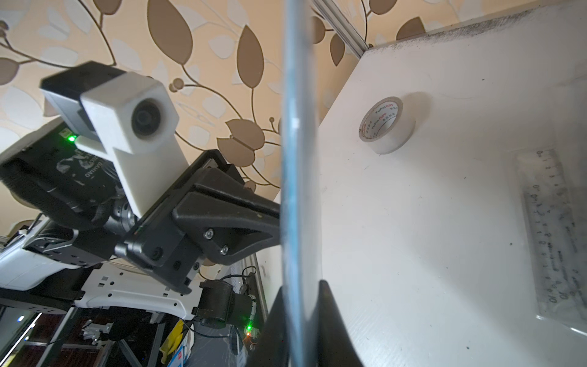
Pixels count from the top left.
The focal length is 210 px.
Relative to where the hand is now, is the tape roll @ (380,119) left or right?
right
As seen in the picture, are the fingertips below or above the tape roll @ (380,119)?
below
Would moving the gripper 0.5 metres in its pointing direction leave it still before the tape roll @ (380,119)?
no
